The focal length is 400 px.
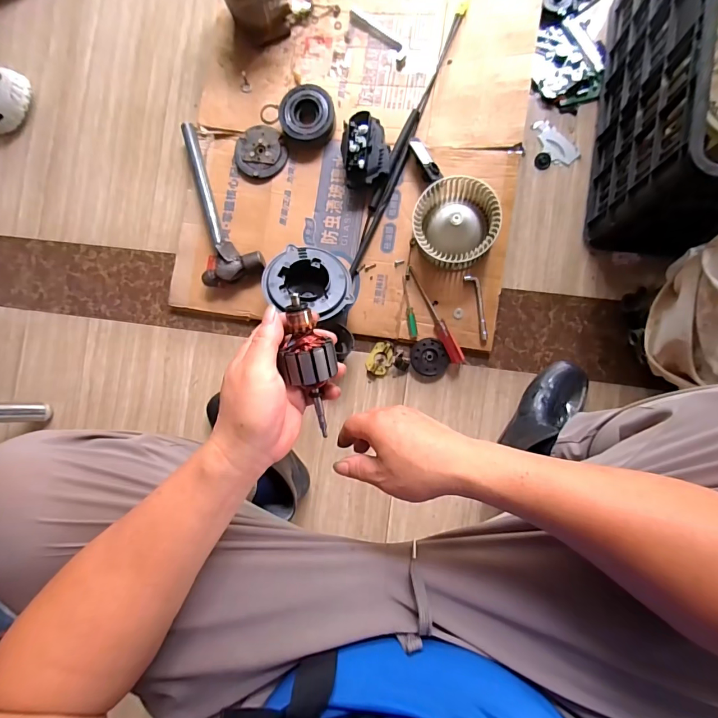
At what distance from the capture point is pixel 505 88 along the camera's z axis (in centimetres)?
71.7

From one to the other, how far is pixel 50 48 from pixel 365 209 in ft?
2.650

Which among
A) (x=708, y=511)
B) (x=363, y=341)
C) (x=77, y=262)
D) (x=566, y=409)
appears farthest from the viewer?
(x=77, y=262)

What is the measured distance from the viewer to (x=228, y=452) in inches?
11.62

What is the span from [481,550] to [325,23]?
0.965m

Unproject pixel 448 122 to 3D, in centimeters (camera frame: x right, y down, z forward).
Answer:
(16.8, -44.5, 74.9)

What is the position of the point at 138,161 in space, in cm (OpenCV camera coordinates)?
(-46.8, -41.8, 84.4)

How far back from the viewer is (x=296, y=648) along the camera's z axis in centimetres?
35.2

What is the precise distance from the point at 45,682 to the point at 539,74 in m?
1.028

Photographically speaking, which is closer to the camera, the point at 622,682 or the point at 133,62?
the point at 622,682

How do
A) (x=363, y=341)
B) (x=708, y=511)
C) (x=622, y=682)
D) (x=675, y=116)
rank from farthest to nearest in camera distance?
(x=363, y=341), (x=675, y=116), (x=622, y=682), (x=708, y=511)

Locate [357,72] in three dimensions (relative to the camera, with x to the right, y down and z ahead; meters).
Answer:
(-0.004, -0.564, 0.782)

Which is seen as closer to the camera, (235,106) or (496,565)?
(496,565)

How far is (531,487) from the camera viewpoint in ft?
0.914

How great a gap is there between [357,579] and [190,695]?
6.77 inches

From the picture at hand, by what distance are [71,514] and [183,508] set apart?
0.385 ft

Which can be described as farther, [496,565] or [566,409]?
[566,409]

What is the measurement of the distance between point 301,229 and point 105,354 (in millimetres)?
483

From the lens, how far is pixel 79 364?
835mm

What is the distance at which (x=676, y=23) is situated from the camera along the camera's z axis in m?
0.537

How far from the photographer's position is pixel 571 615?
33.1 centimetres

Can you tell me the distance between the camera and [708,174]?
457 mm

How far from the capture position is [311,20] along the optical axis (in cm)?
80.1
